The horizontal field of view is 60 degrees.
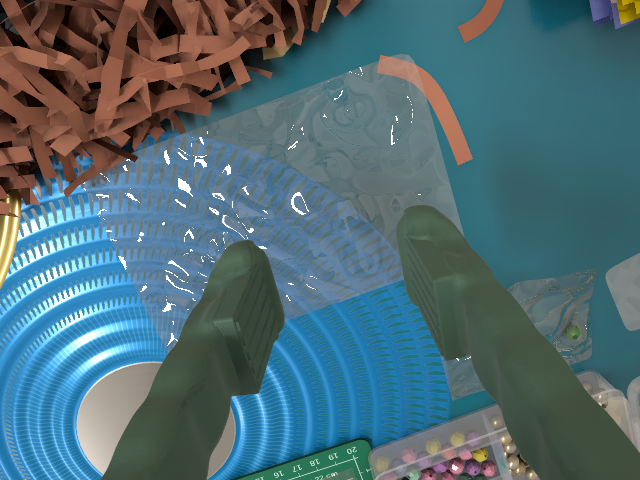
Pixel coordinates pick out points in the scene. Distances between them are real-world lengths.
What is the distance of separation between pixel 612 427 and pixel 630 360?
231 millimetres

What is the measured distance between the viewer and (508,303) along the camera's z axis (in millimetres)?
121

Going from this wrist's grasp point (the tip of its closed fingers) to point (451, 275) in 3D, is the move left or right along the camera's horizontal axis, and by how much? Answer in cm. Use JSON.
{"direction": "right", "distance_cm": 2.6}

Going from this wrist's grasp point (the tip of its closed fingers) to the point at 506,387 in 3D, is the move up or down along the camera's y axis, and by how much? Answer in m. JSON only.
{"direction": "down", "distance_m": 0.018}

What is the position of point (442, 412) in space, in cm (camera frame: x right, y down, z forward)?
(6.3, 8.9, 28.5)

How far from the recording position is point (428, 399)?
0.282 metres

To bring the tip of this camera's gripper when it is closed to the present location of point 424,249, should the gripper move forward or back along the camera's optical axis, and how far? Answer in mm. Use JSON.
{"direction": "back", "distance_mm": 27}

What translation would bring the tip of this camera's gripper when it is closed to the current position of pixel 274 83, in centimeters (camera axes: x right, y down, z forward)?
(-2.5, -7.5, 5.3)

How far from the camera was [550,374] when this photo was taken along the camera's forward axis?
0.327 ft

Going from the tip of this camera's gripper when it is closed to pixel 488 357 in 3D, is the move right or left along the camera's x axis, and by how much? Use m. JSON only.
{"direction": "right", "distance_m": 0.030}

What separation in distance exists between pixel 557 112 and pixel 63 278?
0.231 m

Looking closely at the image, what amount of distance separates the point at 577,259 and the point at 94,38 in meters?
0.229

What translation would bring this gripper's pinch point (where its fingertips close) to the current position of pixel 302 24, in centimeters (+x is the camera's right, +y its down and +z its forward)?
(-1.2, -9.0, 2.9)

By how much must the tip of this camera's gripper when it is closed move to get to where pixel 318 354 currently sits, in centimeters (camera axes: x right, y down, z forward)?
(-0.7, 4.6, 9.3)

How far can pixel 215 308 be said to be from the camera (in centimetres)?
14.6

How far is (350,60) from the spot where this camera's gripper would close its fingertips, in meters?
0.099

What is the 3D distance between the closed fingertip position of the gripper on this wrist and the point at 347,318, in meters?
0.092

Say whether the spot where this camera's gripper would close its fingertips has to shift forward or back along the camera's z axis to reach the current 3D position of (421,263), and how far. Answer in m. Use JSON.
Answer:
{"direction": "back", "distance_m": 0.031}

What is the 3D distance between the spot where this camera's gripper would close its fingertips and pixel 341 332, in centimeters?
9.7

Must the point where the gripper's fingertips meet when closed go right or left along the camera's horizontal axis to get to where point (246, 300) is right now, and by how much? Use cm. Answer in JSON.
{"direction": "left", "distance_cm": 2.6}
